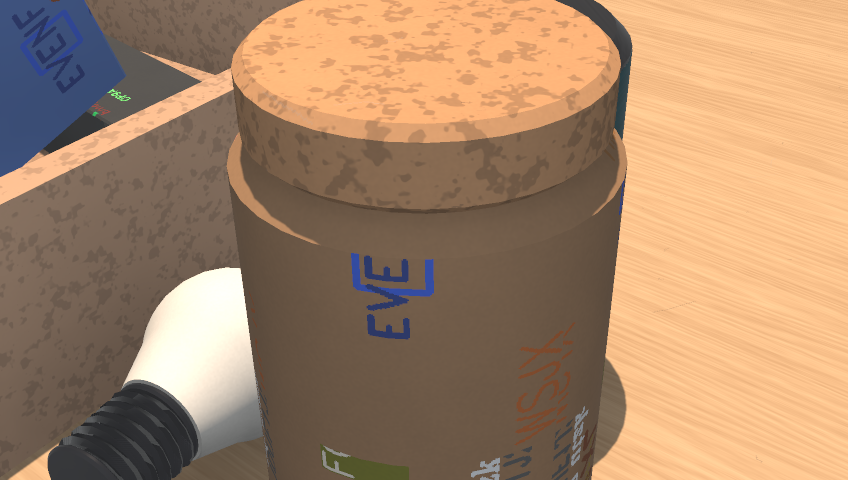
Depth of the bulb at pixel 174,391 from the viewer? No need to be exact.

about 24 cm

Depth of point 578,404 from the viewer? No need to be exact.

about 18 cm

Depth of the jar at pixel 427,236 from the viewer? No need to be exact.

about 15 cm

Depth of point 267,262 from the viewer? No need to be exact.

about 16 cm

Depth of point 759,292 from the viewer? No need to be exact.

about 33 cm

Depth of point 415,55 from the viewer? No need to be exact.

about 16 cm

How far back from the lens is point 509,362? No need to be exact.

about 16 cm

Point 278,4 nearer to the lens than point 288,395? Return a boolean.

false

